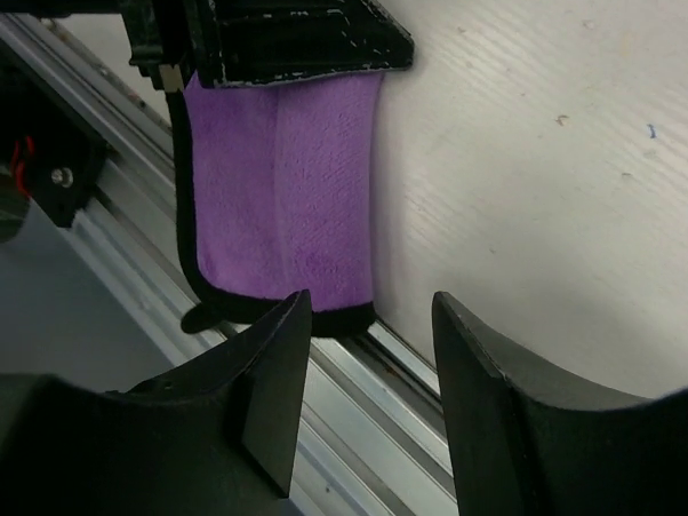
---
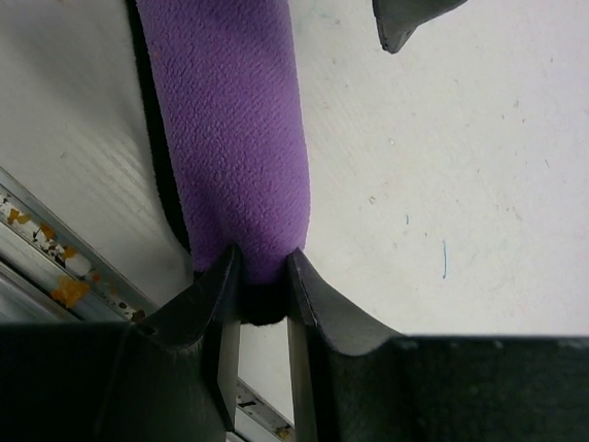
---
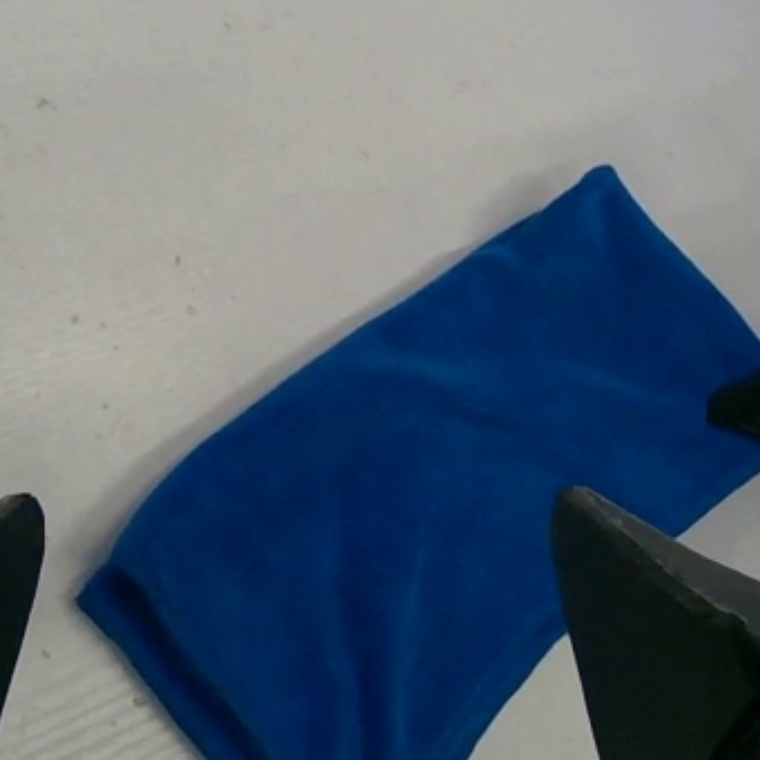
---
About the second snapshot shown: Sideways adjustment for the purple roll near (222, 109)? 1.3 centimeters to the left, more or less.
